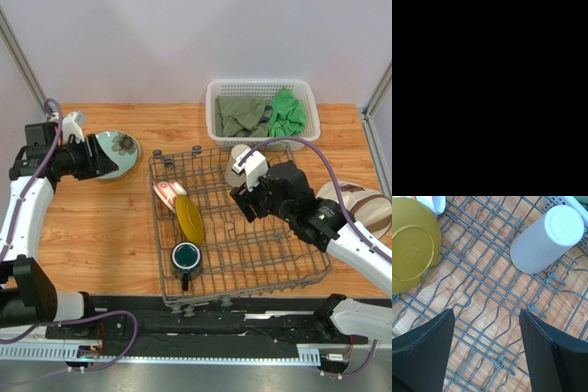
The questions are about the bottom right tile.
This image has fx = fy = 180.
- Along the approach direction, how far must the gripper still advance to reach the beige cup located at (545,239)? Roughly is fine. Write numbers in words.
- thirteen centimetres
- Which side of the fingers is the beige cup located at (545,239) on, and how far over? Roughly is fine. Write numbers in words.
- eight centimetres right
